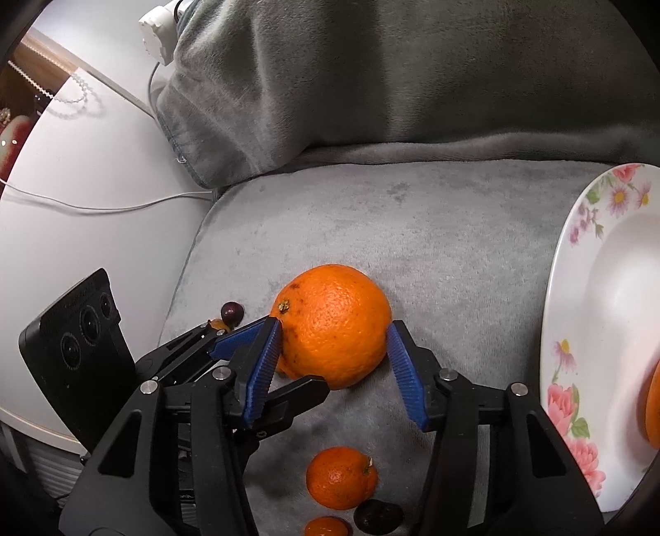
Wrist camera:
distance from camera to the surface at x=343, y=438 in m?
About 0.130 m.
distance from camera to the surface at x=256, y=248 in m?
About 0.262 m.
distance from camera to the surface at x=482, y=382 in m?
About 0.102 m.
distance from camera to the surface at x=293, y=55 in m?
About 0.128 m.
